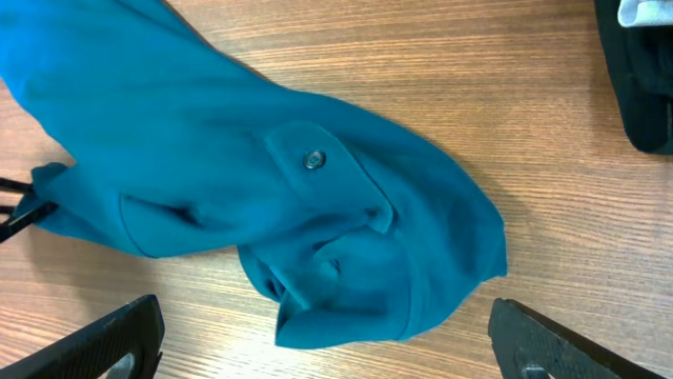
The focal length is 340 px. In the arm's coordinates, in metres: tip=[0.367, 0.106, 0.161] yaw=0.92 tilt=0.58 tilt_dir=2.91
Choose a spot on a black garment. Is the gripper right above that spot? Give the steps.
Black garment: pixel (636, 46)
Going straight down, the gripper lands at: (384, 263)
Error right in the image ≈ 0.154 m
Error up in the image ≈ 0.135 m
Image right, in the arm's axes = (cos(yaw), sin(yaw)) = (cos(0.92), sin(0.92)) = (0.606, 0.796)
Image up, in the arm's axes = (-sin(yaw), cos(yaw)) = (-0.796, 0.606)
Move = error right × image right + error up × image up = 0.154 × (0.606, 0.796) + 0.135 × (-0.796, 0.606) = (-0.014, 0.204) m
Target = tip + move = (0.367, 0.106) + (-0.014, 0.204) = (0.353, 0.310) m
Distance to move = √((-0.014)² + 0.204²) = 0.204 m
Lined up (within 0.02 m)? 0.204 ≥ 0.02, so no
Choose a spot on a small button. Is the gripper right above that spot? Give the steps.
Small button: pixel (313, 158)
Going straight down, the gripper lands at: (384, 263)
Error right in the image ≈ -0.031 m
Error up in the image ≈ 0.058 m
Image right, in the arm's axes = (cos(yaw), sin(yaw)) = (cos(0.92), sin(0.92)) = (0.606, 0.796)
Image up, in the arm's axes = (-sin(yaw), cos(yaw)) = (-0.796, 0.606)
Move = error right × image right + error up × image up = -0.031 × (0.606, 0.796) + 0.058 × (-0.796, 0.606) = (-0.065, 0.010) m
Target = tip + move = (0.367, 0.106) + (-0.065, 0.010) = (0.302, 0.116) m
Distance to move = √((-0.065)² + 0.010²) = 0.066 m
Lined up (within 0.02 m)? 0.066 ≥ 0.02, so no
